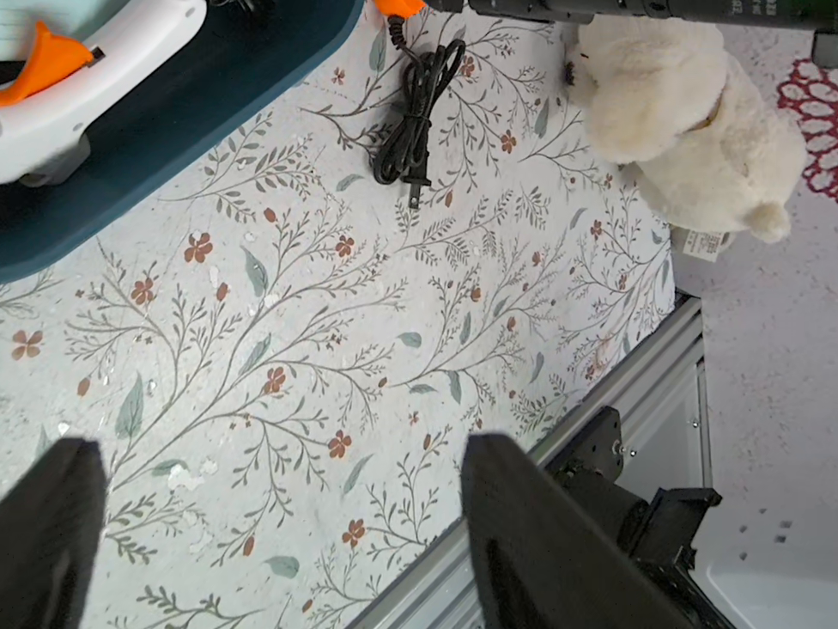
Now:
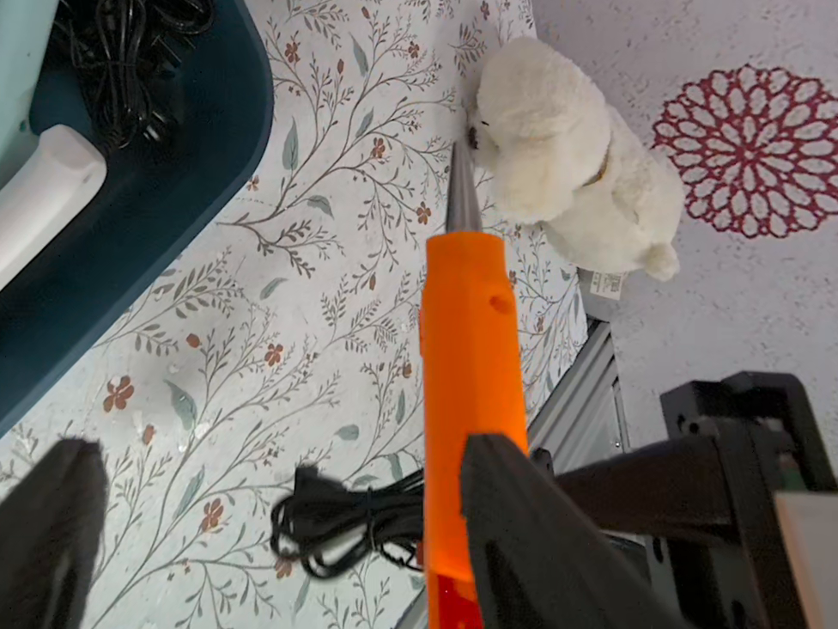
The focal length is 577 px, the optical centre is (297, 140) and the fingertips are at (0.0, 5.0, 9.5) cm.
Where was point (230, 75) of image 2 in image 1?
out of view
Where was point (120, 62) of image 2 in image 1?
out of view
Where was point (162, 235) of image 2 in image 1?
[250, 97]
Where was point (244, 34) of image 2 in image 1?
out of view
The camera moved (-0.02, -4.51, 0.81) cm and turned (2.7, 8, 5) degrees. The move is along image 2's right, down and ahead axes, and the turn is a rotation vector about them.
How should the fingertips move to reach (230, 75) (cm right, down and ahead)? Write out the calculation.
In image 1: out of view, so can't triangulate
Depth by eye ~ 29.1 cm
Right of the camera ~ -3.4 cm
Down from the camera ~ -3.1 cm
From the fingertips = (right, down, depth) - fingertips = (-3.4, -3.1, 29.1) - (0.0, 5.0, 9.5) = (-3.4, -8.1, 19.6) cm
If I closed now, would that point be between the fingertips? no
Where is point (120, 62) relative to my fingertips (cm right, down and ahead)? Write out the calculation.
In image 1: out of view, so can't triangulate
Depth by eye ~ 25.2 cm
Right of the camera ~ -7.7 cm
Down from the camera ~ -3.2 cm
From the fingertips = (right, down, depth) - fingertips = (-7.7, -3.2, 25.2) - (0.0, 5.0, 9.5) = (-7.7, -8.2, 15.7) cm
If I closed now, would that point be between the fingertips? no
